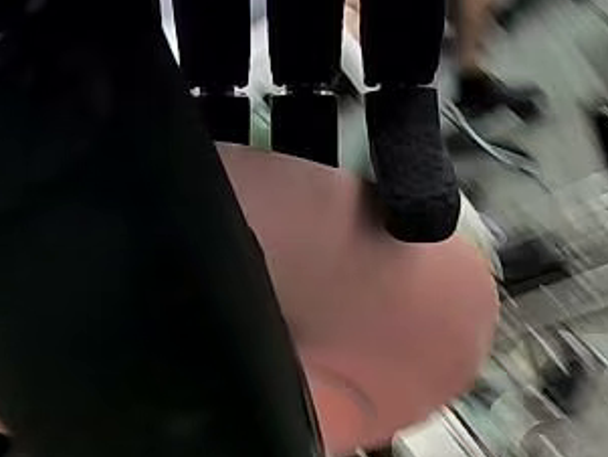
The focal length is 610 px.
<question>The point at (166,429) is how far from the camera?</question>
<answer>The depth is 0.075 m.</answer>
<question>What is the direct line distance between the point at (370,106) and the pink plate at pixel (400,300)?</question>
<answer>Around 0.042 m, point to point.</answer>
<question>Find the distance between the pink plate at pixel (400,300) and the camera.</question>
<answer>Somewhere near 0.135 m.</answer>
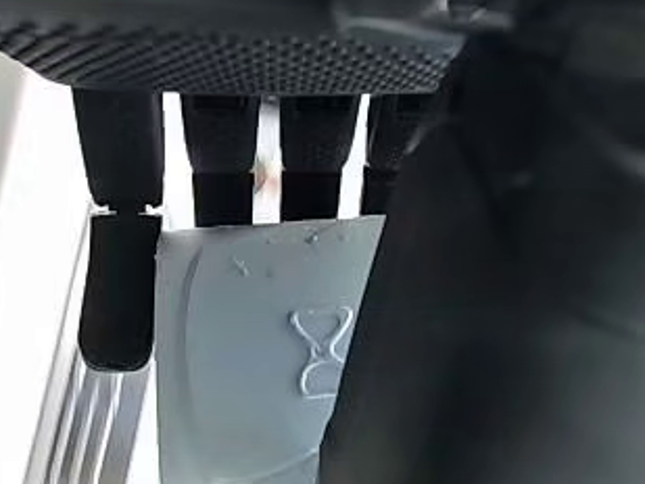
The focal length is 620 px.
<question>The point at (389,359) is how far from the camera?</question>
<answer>The depth is 0.062 m.</answer>
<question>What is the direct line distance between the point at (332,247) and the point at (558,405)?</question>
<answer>Around 0.068 m, point to point.</answer>
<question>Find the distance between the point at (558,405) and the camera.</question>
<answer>Somewhere near 0.051 m.</answer>
